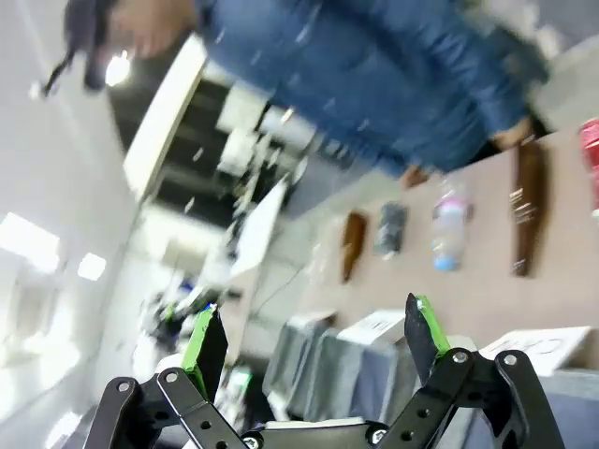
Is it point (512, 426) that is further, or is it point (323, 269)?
point (323, 269)

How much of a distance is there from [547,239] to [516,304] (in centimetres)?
10.0

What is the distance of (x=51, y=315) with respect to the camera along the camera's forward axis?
2690 millimetres

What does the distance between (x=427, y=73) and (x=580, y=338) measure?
0.512m

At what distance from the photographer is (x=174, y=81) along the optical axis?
144.30 inches

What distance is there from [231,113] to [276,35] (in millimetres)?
3714

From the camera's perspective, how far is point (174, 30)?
1.786ft

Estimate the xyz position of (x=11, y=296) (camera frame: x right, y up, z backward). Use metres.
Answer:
(-2.211, -0.498, -1.901)

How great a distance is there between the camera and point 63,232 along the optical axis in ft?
8.694

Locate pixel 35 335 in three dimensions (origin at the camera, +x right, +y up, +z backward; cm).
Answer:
(-246.9, -97.2, -237.9)

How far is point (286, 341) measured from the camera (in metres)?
1.035

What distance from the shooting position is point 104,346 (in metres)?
4.384

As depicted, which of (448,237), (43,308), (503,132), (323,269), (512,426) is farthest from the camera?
(43,308)

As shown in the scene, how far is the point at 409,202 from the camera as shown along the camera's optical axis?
74.4 cm

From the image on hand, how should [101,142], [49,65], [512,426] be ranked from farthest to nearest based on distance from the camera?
[101,142], [49,65], [512,426]

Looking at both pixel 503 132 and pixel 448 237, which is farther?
pixel 503 132

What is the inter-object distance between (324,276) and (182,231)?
167.98 inches

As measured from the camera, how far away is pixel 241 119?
403.7cm

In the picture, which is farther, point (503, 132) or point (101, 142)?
point (101, 142)

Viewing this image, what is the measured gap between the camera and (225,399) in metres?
2.014

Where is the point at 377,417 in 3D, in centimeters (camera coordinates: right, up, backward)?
(15.0, -36.2, -58.2)

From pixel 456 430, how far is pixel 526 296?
213 mm

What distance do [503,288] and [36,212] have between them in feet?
9.480
